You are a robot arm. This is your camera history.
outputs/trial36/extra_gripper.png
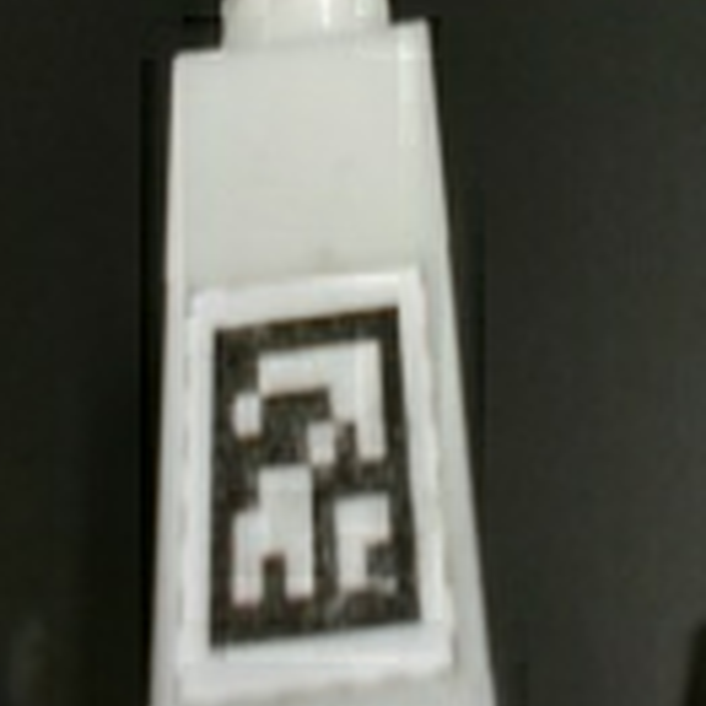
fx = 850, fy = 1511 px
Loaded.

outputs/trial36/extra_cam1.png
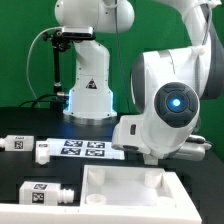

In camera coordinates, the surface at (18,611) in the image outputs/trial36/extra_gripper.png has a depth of 4.4 inches.
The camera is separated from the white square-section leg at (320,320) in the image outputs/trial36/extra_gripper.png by 3.5 inches.
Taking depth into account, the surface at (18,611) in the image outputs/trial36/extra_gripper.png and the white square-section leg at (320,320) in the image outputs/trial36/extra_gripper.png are 2.0 inches apart.
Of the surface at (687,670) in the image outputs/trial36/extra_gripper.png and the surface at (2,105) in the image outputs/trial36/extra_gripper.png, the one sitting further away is the surface at (2,105) in the image outputs/trial36/extra_gripper.png.
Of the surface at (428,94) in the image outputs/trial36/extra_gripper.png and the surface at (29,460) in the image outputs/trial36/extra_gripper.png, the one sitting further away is the surface at (29,460) in the image outputs/trial36/extra_gripper.png.
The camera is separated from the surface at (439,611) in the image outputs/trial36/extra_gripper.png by 3.1 inches.
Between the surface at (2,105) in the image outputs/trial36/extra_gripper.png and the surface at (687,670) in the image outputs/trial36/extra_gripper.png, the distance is 4.5 inches.
